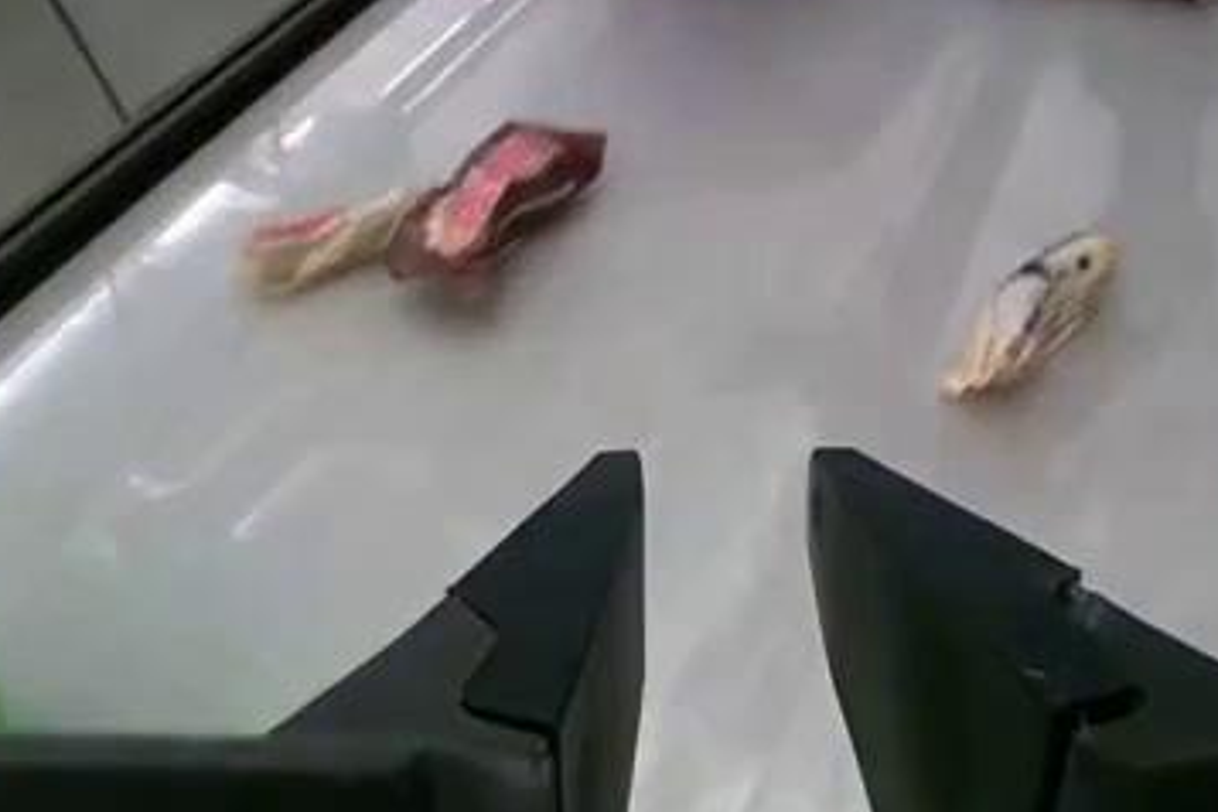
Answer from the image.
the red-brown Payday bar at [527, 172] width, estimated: 1.3 inches.
